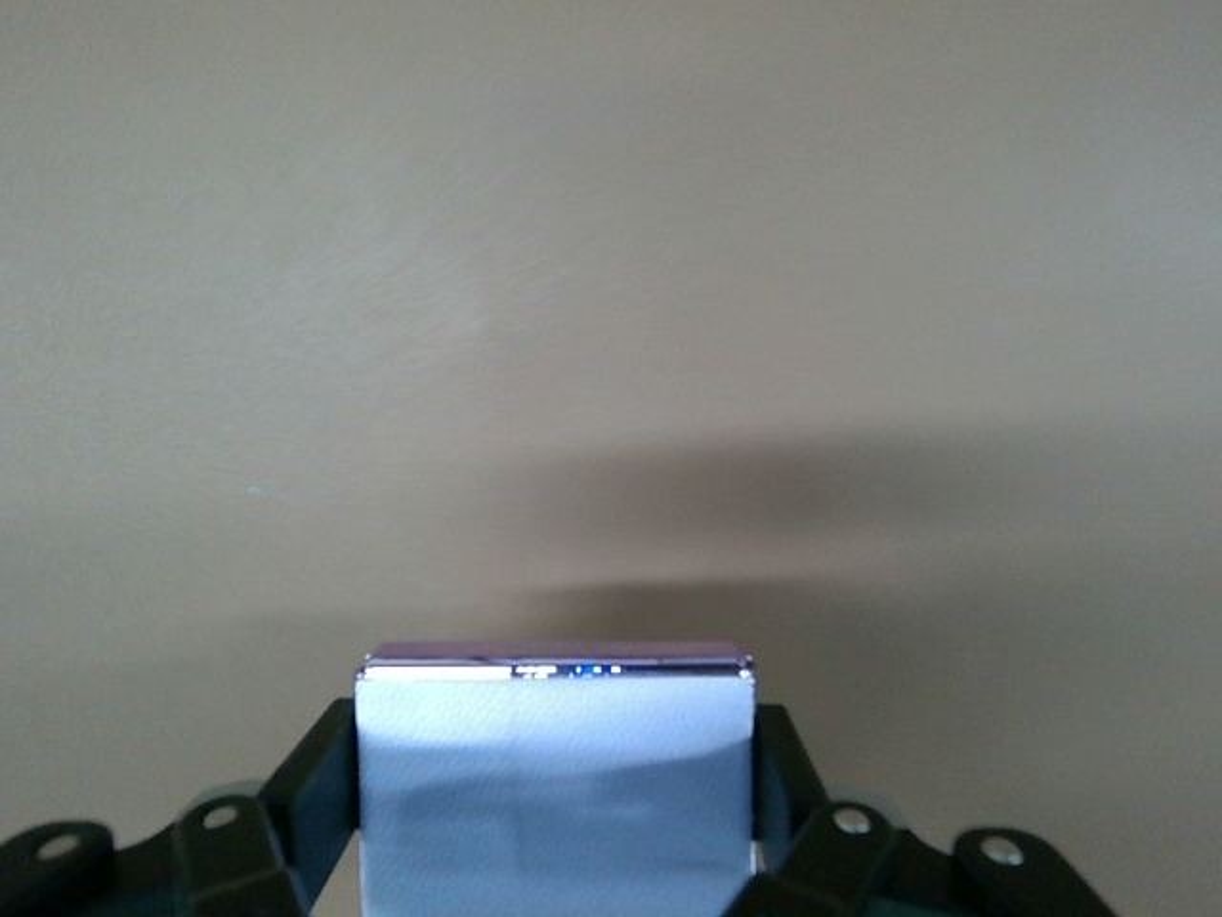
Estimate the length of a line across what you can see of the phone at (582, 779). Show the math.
Physical size ≈ 7.2 cm
Endpoints: (361, 779), (751, 779)
Size in the image = 751 - 361 = 390 px
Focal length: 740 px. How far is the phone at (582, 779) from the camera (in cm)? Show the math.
Distance = focal length × physical size / size in the image = 740 × 7.2 / 390 = 13.7 cm
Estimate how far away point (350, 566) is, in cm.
23.5
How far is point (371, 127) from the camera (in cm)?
22.3
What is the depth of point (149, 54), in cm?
22.0
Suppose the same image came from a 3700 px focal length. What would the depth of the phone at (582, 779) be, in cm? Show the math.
Distance = focal length × physical size / size in the image = 3700 × 7.2 / 390 = 68.3 cm
